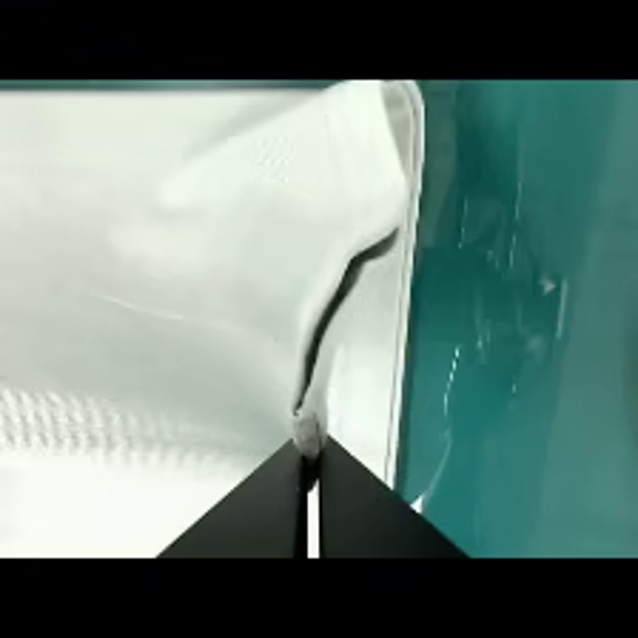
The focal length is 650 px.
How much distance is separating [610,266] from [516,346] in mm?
47

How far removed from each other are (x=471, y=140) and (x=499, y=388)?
0.10 metres

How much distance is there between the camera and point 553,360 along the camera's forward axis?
0.899 feet

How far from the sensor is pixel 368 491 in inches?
5.22

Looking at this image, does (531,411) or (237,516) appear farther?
(531,411)

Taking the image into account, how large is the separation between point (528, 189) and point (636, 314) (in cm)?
6.6

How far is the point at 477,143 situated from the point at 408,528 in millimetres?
191

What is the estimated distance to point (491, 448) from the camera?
28.9cm

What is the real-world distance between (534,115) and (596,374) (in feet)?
0.35

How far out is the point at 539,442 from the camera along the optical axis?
0.935 feet

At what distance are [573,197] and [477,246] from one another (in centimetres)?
4.0

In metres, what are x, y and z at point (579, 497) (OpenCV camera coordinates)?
(0.133, 0.063, 0.288)

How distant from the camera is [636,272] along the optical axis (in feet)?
0.84

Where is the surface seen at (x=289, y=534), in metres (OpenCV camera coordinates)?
(0.002, 0.030, 0.110)

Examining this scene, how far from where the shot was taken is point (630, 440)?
276 millimetres

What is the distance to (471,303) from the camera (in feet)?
0.90

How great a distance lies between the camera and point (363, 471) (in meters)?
0.14

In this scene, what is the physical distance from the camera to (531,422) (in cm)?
28.3

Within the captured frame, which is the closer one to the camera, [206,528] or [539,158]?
[206,528]

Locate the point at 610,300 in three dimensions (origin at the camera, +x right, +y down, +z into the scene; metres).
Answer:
(0.134, -0.022, 0.263)

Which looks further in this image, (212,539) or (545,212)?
(545,212)
